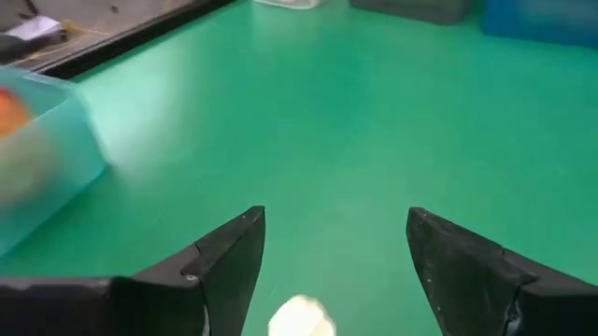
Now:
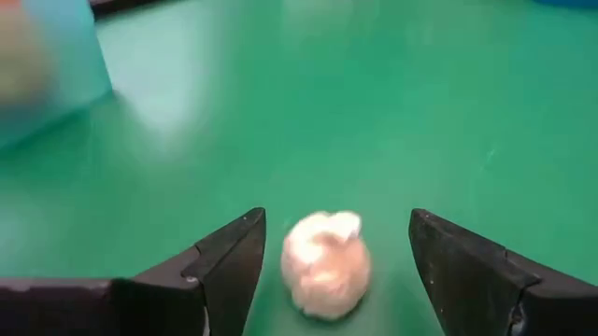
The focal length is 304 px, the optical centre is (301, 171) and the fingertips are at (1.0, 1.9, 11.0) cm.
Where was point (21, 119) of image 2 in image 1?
[35, 212]
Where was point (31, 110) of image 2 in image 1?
[42, 202]
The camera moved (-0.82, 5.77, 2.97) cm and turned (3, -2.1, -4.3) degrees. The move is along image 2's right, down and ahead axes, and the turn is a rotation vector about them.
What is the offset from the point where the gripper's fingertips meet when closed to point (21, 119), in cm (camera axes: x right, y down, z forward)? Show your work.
Same point in image 1: (35, 212)
Lens distortion: small
Corrected for the turn = (35, 212) rotated by (-3, 2.1, 4.3) degrees = (50, 208)
Disparity in y = 208 − 119 = 89 px
Pixels from centre = 208 − 171 = 37 px
Depth = (focal length × move down − pixels from centre × move ahead) ÷ disparity = (304 × 5.77 − 37 × 2.97) ÷ 89 = (1754.08 − 109.89) ÷ 89 = 1644.19 ÷ 89 = 18.5 cm
Right of the camera ≈ -17.3 cm
Down from the camera ≈ -3.1 cm
From the fingertips = (right, down, depth) − fingertips = (-17.3, -3.1, 18.5) − (1.0, 1.9, 11.0) = (-18.3, -5.0, 7.5) cm
Between the fingers? no
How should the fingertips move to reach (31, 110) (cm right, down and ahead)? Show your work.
Same point in image 1: (42, 202)
Lens distortion: small
Corrected for the turn = (42, 202) rotated by (-3, 2.1, 4.3) degrees = (57, 198)
Disparity in y = 198 − 110 = 88 px
Pixels from centre = 198 − 171 = 27 px
Depth = (focal length × move down − pixels from centre × move ahead) ÷ disparity = (304 × 5.77 − 27 × 2.97) ÷ 88 = (1754.08 − 80.19) ÷ 88 = 1673.89 ÷ 88 = 19.0 cm
Right of the camera ≈ -17.1 cm
Down from the camera ≈ -3.8 cm
From the fingertips = (right, down, depth) − fingertips = (-17.1, -3.8, 19.0) − (1.0, 1.9, 11.0) = (-18.1, -5.7, 8.0) cm
Between the fingers? no
